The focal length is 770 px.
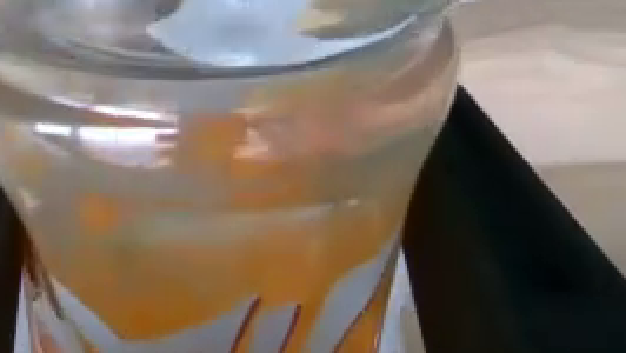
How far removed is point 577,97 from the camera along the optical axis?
1.911 ft

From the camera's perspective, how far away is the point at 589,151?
0.596m

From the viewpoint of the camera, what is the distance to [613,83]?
570mm

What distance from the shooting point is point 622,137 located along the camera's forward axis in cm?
58.4

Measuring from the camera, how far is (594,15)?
55.0 cm
